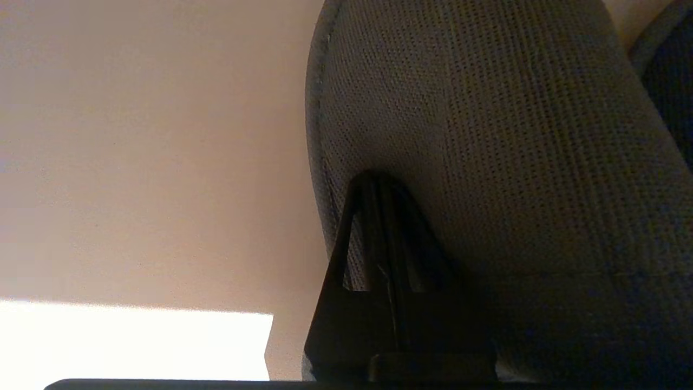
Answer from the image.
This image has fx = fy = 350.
What's the depth of pixel <278, 177> in this frame?
=> 10.9 cm
how far away is pixel <318, 37> from the camera in this shot
=> 10.8 cm
From where this photo was taken, how far away is pixel <336, 196>?
=> 11.3 cm
What depth does the camera see pixel <303, 70> at?
=> 10.8 cm
depth of pixel <294, 147>
=> 10.9 cm
Depth reading at pixel <322, 202>?
=> 11.0 cm
